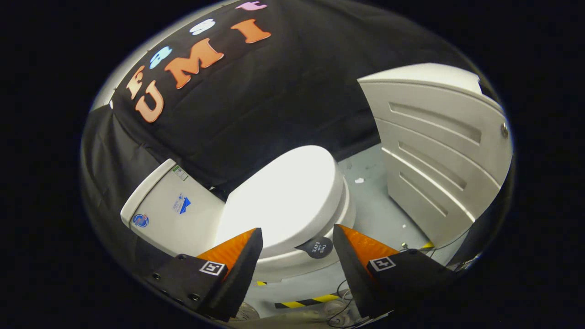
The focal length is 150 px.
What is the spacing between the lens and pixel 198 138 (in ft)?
3.35

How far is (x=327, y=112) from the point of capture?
3.416 ft

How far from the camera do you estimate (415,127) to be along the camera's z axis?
0.822 ft

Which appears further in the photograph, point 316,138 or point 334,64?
point 316,138

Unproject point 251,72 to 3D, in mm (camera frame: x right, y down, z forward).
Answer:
(-309, -762, 773)

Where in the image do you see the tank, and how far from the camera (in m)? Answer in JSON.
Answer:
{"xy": [172, 210], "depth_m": 0.388}

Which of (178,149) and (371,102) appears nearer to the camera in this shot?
(371,102)

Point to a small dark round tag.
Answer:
(316,247)

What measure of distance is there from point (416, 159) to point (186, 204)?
2.642ft

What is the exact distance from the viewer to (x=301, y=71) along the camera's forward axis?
0.81 meters

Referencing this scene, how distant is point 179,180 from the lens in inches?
20.36

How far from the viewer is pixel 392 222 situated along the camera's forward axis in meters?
0.55

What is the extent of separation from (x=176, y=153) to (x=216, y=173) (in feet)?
1.61

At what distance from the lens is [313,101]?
976 millimetres

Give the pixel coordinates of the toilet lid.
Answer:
[285, 194]

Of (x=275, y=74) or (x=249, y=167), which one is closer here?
(x=275, y=74)

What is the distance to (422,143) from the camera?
257 mm

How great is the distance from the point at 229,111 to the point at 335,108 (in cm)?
79.3

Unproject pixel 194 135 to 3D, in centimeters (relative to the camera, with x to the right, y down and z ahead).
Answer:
(-84.9, -33.3, 99.6)

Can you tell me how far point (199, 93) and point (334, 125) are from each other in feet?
3.59

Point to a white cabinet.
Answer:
(438, 151)
